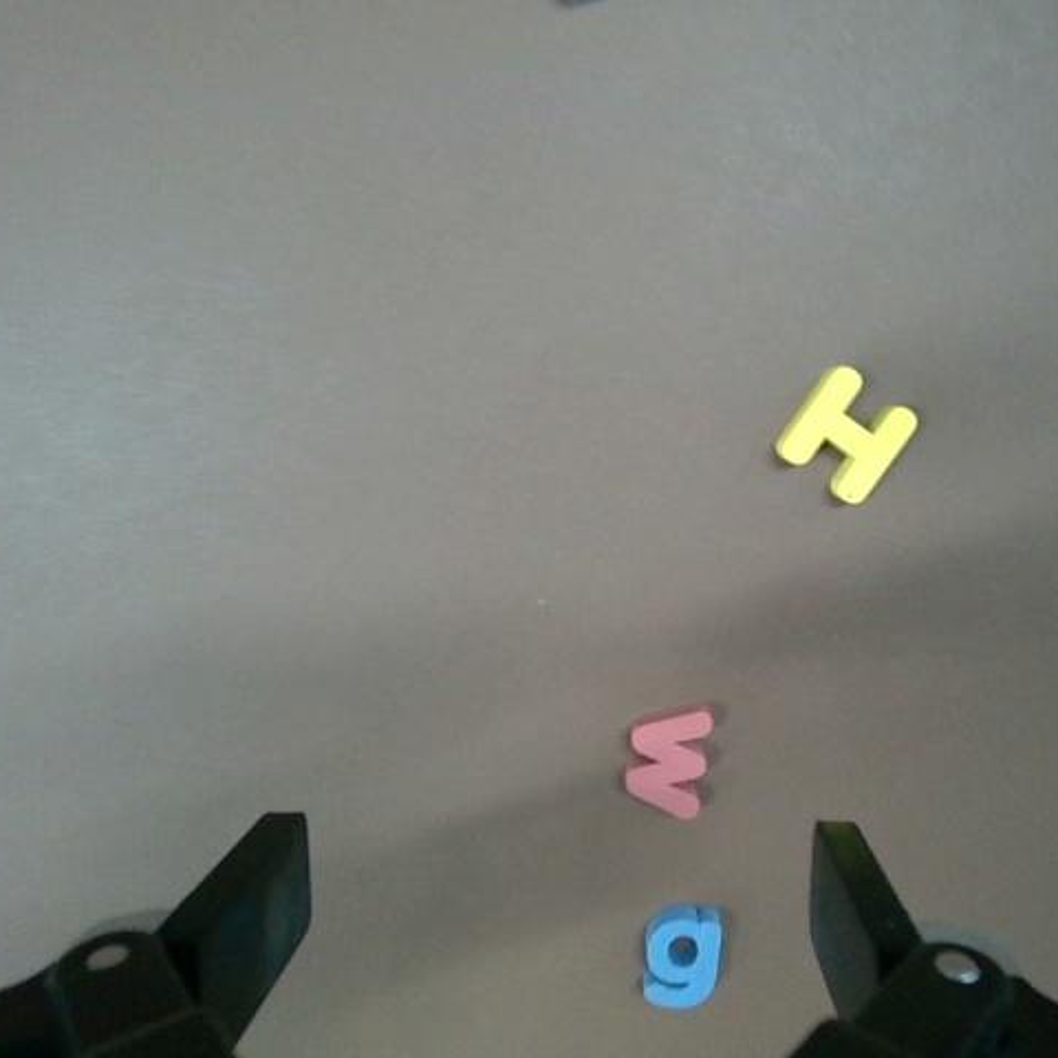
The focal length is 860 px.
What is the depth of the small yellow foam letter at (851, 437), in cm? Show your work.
Physical size ≈ 3.1 cm
Endpoints: (805, 404), (889, 464)
Apparent size = √((889 - 805)² + (464 - 404)²) = 103 px
Distance from the camera = focal length · physical size / apparent size = 860 · 3.1 / 103 = 25.9 cm
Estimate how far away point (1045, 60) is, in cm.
23.6
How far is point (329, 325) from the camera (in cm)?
24.6
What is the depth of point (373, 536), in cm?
25.7
